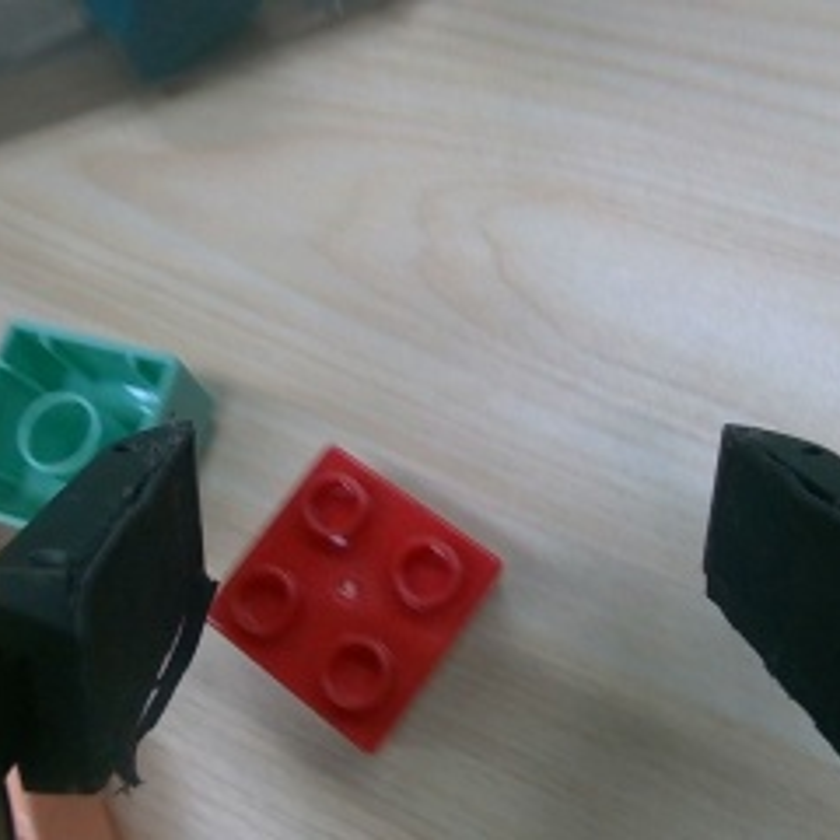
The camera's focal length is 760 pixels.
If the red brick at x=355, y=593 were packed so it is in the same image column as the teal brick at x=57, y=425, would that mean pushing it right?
no
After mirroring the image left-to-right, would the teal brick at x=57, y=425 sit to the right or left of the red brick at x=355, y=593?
right
